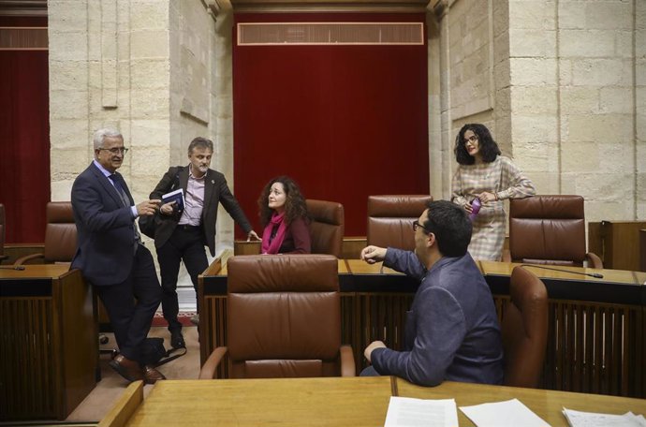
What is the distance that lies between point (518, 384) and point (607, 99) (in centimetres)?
402

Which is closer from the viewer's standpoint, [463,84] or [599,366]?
[599,366]

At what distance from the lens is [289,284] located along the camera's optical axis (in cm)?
221

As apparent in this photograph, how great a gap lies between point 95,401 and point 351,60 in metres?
5.06

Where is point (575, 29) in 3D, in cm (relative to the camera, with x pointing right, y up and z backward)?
(214, 156, -480)

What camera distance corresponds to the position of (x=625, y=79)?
4.86 meters

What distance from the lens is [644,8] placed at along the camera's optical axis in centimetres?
484

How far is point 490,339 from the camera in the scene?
5.77 feet

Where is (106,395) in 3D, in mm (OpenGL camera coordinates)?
(-1181, -992, -3078)

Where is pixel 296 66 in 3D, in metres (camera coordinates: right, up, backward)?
(-0.32, 1.79, -6.84)

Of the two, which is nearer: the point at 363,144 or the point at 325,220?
the point at 325,220

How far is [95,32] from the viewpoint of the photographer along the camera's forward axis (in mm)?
4758

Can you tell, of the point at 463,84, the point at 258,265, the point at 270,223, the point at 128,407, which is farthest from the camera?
the point at 463,84

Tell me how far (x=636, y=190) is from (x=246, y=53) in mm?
4448

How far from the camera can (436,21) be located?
7.02 meters

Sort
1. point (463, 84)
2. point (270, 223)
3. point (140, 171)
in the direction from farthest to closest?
point (463, 84) > point (140, 171) > point (270, 223)

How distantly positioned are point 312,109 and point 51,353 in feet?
15.7

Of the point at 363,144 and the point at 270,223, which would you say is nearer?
the point at 270,223

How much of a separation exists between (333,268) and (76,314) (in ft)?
5.00

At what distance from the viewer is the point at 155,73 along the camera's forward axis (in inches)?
186

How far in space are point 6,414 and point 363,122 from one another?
5.13 meters

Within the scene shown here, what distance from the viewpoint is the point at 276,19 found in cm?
689

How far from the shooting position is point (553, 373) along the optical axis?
258 cm
